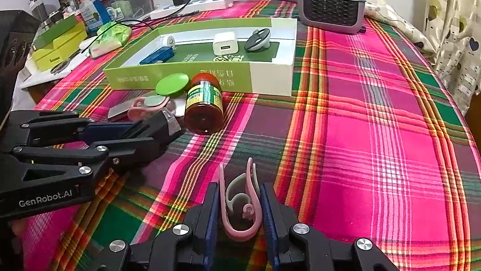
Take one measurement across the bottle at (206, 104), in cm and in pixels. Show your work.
Actual size ≈ 2.9 cm
Endpoints: (186, 104), (222, 104)
Apparent size = 222 - 186 = 36 px
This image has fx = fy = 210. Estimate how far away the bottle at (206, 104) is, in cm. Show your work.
Distance = focal length × actual size / apparent size = 210 × 2.9 / 36 = 16.9 cm
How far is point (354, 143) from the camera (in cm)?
14.6
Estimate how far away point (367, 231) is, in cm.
10.1
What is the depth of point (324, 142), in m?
0.15
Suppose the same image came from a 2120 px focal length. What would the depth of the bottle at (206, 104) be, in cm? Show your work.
Distance = focal length × actual size / apparent size = 2120 × 2.9 / 36 = 170.8 cm
